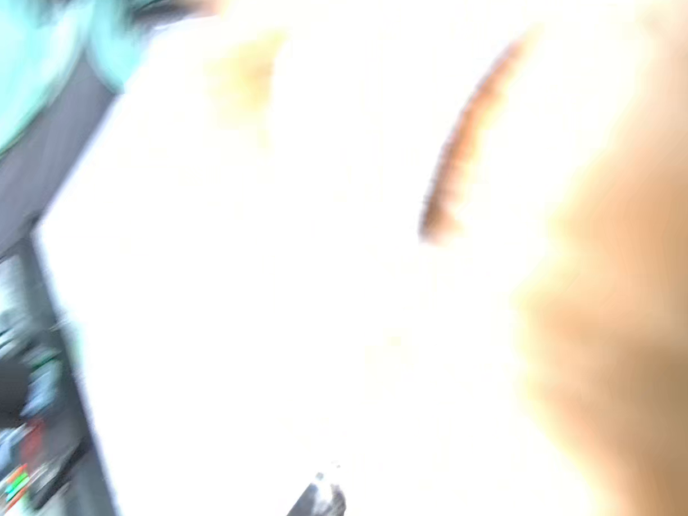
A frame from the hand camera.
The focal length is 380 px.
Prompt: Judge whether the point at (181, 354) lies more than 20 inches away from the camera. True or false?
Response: False.

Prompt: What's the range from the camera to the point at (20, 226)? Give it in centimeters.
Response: The depth is 64.2 centimeters.

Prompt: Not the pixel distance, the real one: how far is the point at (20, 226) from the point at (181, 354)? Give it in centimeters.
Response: It comes to 45.8 centimeters.

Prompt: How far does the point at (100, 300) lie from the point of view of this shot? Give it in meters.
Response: The depth is 0.438 meters.

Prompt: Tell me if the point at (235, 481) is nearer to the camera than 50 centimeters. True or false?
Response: True.

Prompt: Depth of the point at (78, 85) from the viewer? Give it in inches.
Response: That's 23.8 inches.

